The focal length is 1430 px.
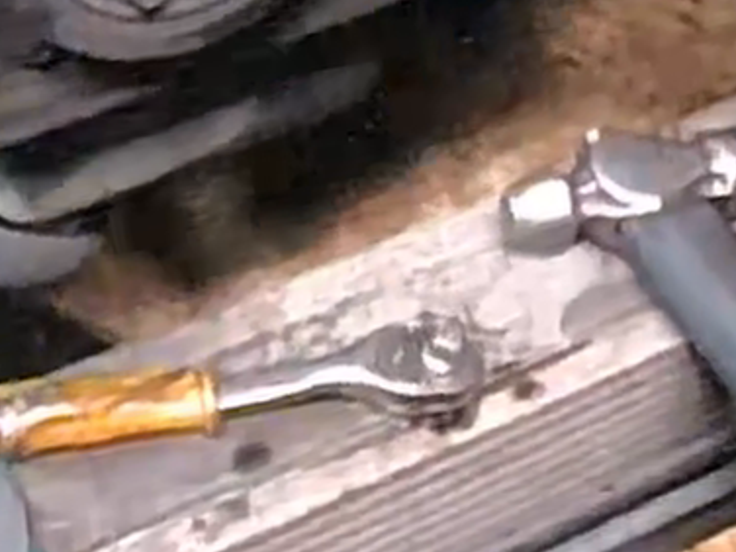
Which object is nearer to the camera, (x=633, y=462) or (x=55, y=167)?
(x=633, y=462)

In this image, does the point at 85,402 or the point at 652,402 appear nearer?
the point at 85,402

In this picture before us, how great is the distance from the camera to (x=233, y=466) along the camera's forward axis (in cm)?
49.2

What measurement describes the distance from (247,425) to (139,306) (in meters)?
0.57

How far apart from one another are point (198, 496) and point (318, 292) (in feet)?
0.30

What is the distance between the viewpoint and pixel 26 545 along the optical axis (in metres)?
0.46

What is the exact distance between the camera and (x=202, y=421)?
0.48 metres

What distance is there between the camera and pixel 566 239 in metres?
0.52

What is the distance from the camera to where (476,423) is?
0.51 meters

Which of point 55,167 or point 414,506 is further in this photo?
point 55,167

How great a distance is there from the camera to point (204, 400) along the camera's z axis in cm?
48.5

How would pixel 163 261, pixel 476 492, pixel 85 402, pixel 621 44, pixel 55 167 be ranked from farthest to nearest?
1. pixel 621 44
2. pixel 163 261
3. pixel 55 167
4. pixel 476 492
5. pixel 85 402

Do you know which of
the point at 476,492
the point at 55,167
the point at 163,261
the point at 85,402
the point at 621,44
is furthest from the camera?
the point at 621,44

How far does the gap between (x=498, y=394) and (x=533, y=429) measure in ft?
0.07

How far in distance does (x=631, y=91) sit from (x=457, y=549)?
69.0cm

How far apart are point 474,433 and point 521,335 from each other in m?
0.04

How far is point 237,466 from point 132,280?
0.57 meters

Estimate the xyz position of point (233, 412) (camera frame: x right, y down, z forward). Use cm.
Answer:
(-4.6, 4.7, 49.2)

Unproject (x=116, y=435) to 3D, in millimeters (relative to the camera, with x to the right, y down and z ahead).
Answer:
(-84, 53, 476)

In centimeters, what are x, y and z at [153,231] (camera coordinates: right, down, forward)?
(-15.8, -3.2, 104.9)

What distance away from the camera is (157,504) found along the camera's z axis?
19.04 inches

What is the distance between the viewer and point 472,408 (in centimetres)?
50.5

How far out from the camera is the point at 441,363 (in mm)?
496
